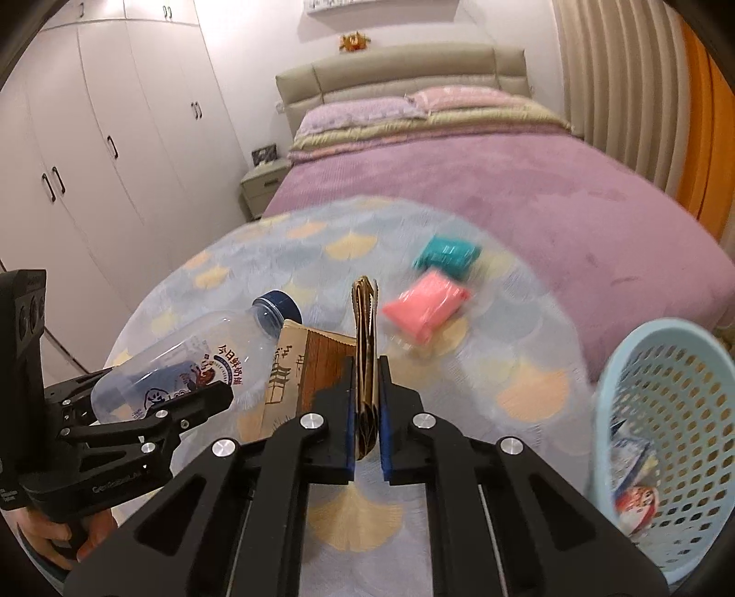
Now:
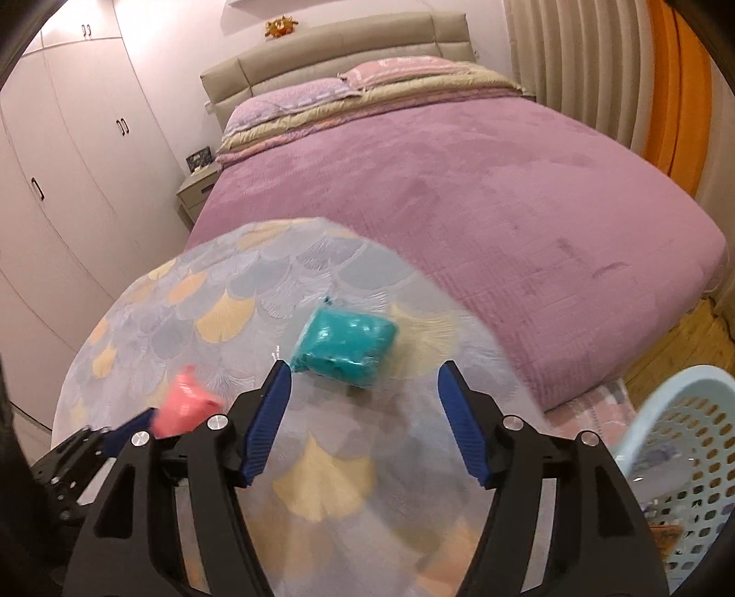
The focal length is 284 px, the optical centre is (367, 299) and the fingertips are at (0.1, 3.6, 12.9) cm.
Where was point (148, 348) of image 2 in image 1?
[270, 264]
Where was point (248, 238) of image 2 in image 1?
[361, 205]
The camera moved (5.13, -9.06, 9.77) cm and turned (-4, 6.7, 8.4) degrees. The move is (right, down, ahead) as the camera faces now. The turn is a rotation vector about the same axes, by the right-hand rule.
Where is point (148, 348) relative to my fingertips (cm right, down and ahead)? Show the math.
In image 1: (270, 264)
Lens distortion: too large to triangulate
Depth by eye ≈ 21.2 cm
Right of the camera ≈ -21.4 cm
Down from the camera ≈ 4.8 cm
Offset = (right, down, depth) − fingertips = (-21.4, 4.8, 21.2) − (0.1, 3.6, 12.9) = (-21.5, 1.2, 8.3) cm
Between the fingers? no
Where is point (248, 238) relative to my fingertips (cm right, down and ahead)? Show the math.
In image 1: (361, 205)
Lens distortion: too large to triangulate
Depth by eye ≈ 27.4 cm
Right of the camera ≈ -12.5 cm
Down from the camera ≈ -6.4 cm
Offset = (right, down, depth) − fingertips = (-12.5, -6.4, 27.4) − (0.1, 3.6, 12.9) = (-12.6, -10.0, 14.5) cm
Between the fingers? no
